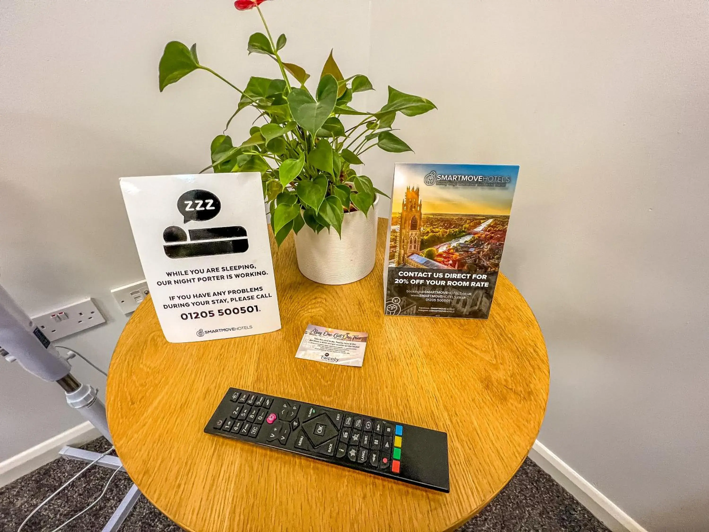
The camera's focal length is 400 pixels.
How long is it, the white ceramic plant pot?
A: 25cm
B: 13cm
Answer:
B
How long is it, the black tv remote control?
A: 14cm
B: 24cm
C: 8cm
Answer:
B
Jaw opening for the black tv remote control?
A: 8cm
B: 5cm
Answer:
B
Which would the camera see as farther away: the white ceramic plant pot or the white wall plate at (69, 319)?
A: the white wall plate
B: the white ceramic plant pot
Answer:
A
